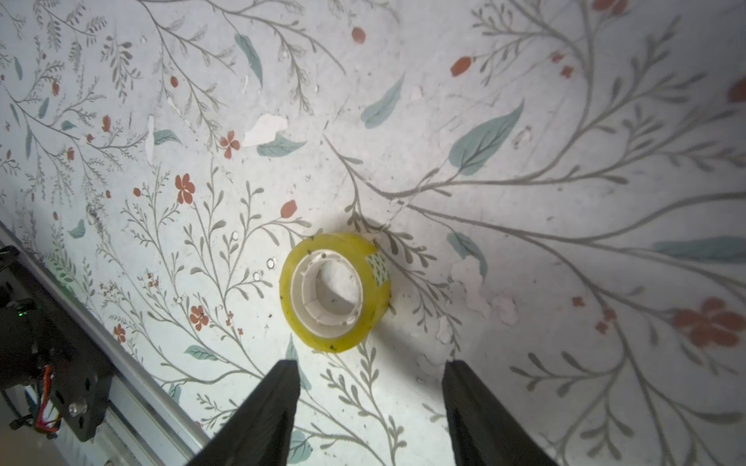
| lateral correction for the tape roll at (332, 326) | Left by 0.017 m. |
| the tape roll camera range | 0.117 m. |
